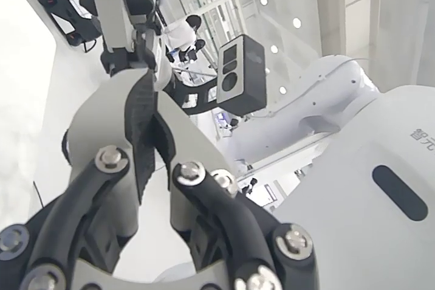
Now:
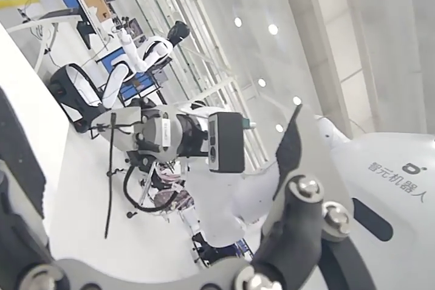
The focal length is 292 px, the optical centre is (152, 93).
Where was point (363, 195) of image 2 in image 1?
[397, 165]
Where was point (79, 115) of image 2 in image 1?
[71, 27]
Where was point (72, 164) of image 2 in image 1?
[64, 79]
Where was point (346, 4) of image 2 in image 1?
out of view
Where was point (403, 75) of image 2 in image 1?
[412, 5]
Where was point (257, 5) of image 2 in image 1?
out of view
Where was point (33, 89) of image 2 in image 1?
[10, 5]
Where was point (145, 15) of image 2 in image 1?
out of view
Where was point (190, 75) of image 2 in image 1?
out of view
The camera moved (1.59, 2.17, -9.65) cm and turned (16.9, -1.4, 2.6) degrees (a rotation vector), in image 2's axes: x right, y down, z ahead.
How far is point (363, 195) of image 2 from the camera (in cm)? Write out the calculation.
Same point in image 1: (397, 165)
Lens distortion: too large to triangulate
Estimated depth ≈ 36.9 cm
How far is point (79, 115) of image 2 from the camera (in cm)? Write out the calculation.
Same point in image 1: (71, 27)
Lens distortion: small
With the camera's turn undone = (71, 27) rotated by (-16.9, 1.4, -2.6) degrees = (79, 118)
Parallax in y = 118 − 115 = 3 px, too small to triangulate
Estimated depth ≈ 290.5 cm
